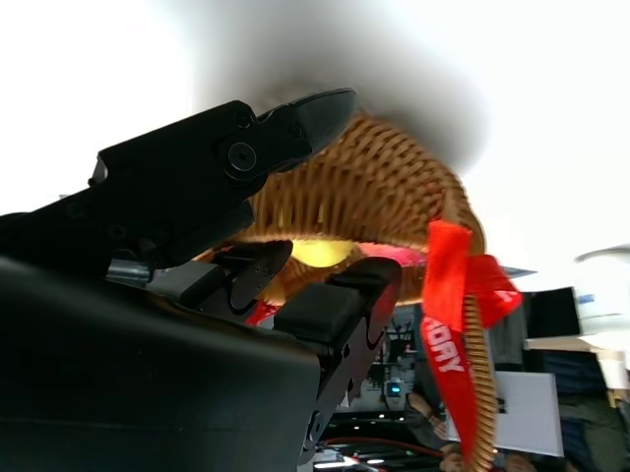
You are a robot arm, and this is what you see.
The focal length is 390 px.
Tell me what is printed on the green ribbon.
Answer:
The ribbon is red; the visible letters look like "DAY".
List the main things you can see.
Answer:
Black gripper, wicker basket, red ribbon, yellow item, pink item, white surface, cluttered background.
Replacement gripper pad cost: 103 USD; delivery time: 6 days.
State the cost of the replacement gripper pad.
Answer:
103 USD
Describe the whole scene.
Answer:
A black robotic gripper reaches in from the left towards a woven container on a white surface. Colourful items sit inside it, and a strip of red fabric with pale lettering is tied to it. Beyond the surface is a cluttered room with equipment and part of a person.
Report the point-to-point distance between point column 221, row 187 and the basket @ column 374, row 187.
Answer:
3.4 inches
